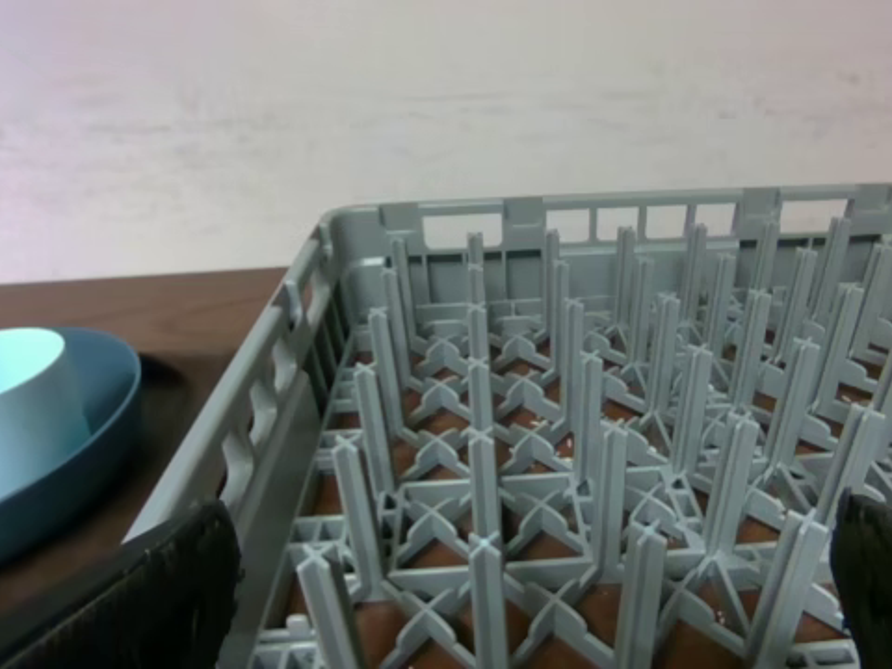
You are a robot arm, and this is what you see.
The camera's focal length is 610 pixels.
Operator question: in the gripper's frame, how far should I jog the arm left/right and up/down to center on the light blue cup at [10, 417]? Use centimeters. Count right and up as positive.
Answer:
(-23.7, -7.9)
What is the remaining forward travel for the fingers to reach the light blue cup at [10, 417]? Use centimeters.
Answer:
16.1
